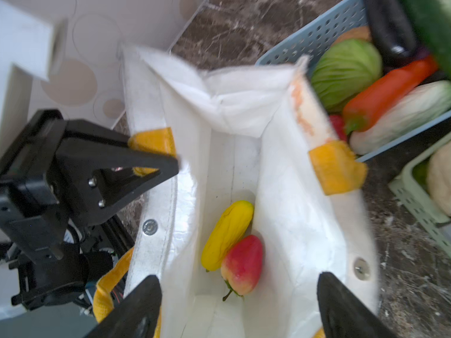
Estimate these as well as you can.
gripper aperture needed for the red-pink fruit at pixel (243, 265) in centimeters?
Best guess: 6 cm.
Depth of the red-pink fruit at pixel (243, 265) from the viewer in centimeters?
Depth: 28 cm.
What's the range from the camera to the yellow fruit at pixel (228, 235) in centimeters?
I'd estimate 32 cm.
